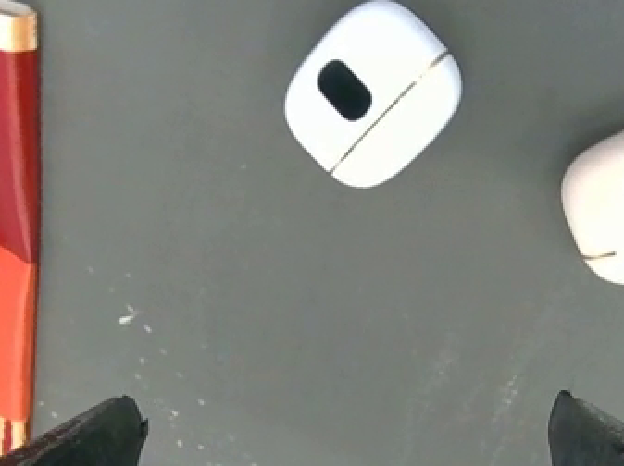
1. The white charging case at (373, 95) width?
52 mm
